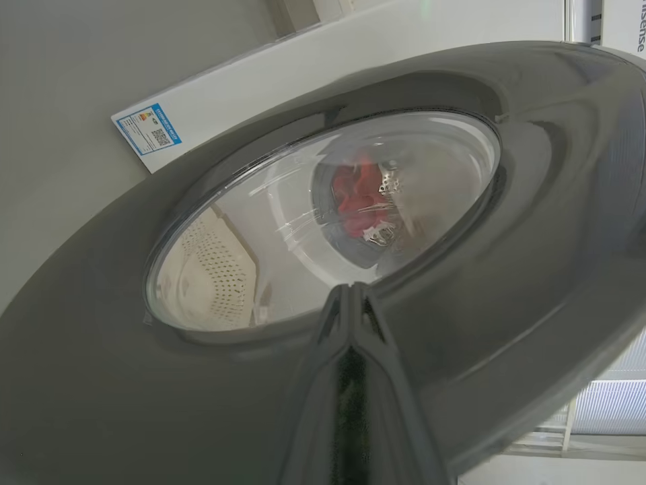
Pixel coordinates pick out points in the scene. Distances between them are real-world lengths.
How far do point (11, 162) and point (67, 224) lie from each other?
0.104 meters

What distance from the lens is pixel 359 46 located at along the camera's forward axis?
0.382 m

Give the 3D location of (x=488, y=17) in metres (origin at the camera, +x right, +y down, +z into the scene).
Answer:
(0.173, -0.238, 0.317)

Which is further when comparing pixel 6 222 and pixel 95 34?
pixel 95 34

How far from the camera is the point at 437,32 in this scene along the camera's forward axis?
0.344 m

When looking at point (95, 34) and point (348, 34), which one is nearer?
point (348, 34)

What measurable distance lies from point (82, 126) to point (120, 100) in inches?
3.35

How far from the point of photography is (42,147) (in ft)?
1.605

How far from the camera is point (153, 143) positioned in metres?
0.595

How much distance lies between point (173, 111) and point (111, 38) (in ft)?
0.687

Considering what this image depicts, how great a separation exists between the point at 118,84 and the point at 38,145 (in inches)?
7.08

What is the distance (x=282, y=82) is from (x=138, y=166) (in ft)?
1.102

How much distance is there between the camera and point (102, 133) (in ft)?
1.861

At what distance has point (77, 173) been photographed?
53.0cm

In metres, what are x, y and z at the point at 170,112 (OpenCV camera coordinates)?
(-0.240, -0.206, 0.537)

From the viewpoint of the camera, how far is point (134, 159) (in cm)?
61.1

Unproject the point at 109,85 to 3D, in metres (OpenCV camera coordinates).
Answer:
(-0.363, -0.267, 0.579)

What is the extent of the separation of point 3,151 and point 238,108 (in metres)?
0.307

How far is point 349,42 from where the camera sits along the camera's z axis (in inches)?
15.05

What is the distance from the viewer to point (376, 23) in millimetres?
359
